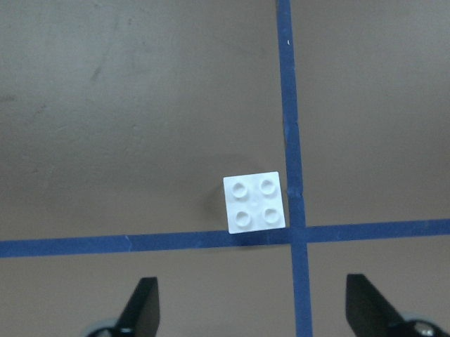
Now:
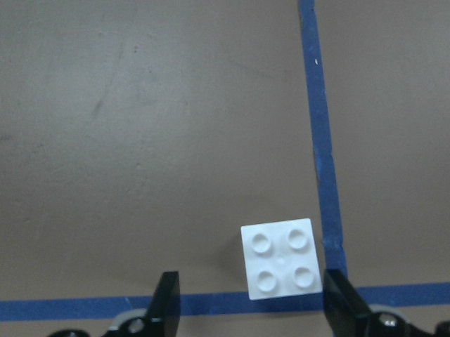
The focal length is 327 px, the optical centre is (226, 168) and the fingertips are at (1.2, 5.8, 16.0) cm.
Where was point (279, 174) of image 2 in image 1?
[254, 136]
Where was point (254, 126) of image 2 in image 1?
[234, 95]
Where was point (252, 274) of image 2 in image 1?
[231, 214]
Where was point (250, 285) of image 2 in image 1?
[229, 222]
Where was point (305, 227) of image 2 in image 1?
[274, 178]
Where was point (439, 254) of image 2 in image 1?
[374, 202]
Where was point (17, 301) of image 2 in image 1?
[31, 240]
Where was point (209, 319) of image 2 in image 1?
[195, 252]
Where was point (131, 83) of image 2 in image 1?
[127, 53]
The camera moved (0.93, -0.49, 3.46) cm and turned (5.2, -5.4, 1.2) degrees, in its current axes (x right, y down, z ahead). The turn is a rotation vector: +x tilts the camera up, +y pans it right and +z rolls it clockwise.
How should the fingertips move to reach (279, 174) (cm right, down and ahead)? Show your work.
In image 1: (254, 136)
Lens distortion: small
With the camera's turn undone = (254, 136) rotated by (-5.2, 5.4, -1.2) degrees = (285, 165)
Parallax in y = 165 - 174 = -9 px, too small to triangulate
Depth by eye ≈ 17.3 cm
Right of the camera = (x - centre x) * depth / focal length = (279 - 226) * 17.3 / 327 = 2.8 cm
Down from the camera = (y - centre y) * depth / focal length = (174 - 168) * 17.3 / 327 = 0.3 cm
From the fingertips = (right, down, depth) - fingertips = (2.8, 0.3, 17.3) - (1.2, 5.8, 16.0) = (1.6, -5.5, 1.3) cm
Between the fingers? no
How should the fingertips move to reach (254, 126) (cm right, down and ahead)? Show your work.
In image 1: (234, 95)
Lens distortion: small
With the camera's turn undone = (234, 95) rotated by (-5.2, 5.4, -1.2) degrees = (263, 125)
Parallax in x = 263 - 254 = 9 px, too small to triangulate
Depth by eye ≈ 18.0 cm
Right of the camera = (x - centre x) * depth / focal length = (254 - 226) * 18.0 / 327 = 1.5 cm
Down from the camera = (y - centre y) * depth / focal length = (126 - 168) * 18.0 / 327 = -2.3 cm
From the fingertips = (right, down, depth) - fingertips = (1.5, -2.3, 18.0) - (1.2, 5.8, 16.0) = (0.3, -8.1, 2.0) cm
Between the fingers? no
